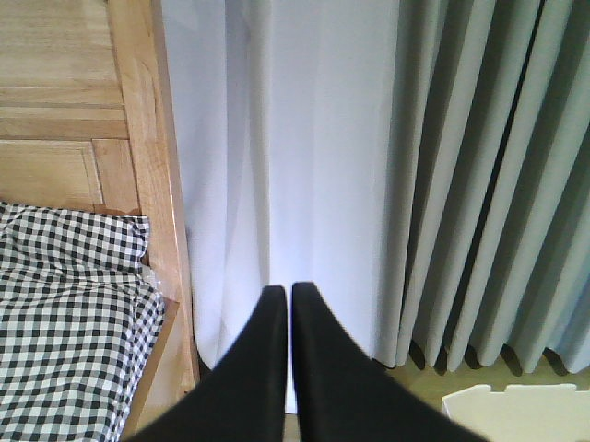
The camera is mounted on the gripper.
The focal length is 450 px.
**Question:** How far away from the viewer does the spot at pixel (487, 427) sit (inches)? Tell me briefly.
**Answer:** Along the camera's viewing axis, the spot at pixel (487, 427) is 27.4 in out.

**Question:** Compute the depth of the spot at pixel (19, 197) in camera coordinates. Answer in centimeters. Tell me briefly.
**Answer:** The range from the camera to the spot at pixel (19, 197) is 82.3 cm.

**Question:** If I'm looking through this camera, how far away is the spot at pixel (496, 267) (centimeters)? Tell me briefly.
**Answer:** The spot at pixel (496, 267) has a depth from the camera of 115.1 cm.

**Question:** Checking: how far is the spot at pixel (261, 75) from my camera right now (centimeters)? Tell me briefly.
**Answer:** The depth of the spot at pixel (261, 75) is 78.0 cm.

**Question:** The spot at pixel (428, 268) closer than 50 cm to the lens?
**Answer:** no

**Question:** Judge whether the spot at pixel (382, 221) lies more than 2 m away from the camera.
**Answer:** no

